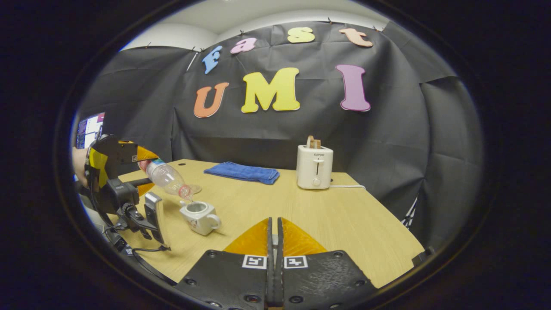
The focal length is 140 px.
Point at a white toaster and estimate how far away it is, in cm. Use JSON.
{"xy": [314, 158], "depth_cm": 45.0}
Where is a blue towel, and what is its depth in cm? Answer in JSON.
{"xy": [232, 170], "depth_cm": 62.3}
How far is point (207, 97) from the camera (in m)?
0.823
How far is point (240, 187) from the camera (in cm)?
48.9
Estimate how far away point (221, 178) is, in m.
0.560
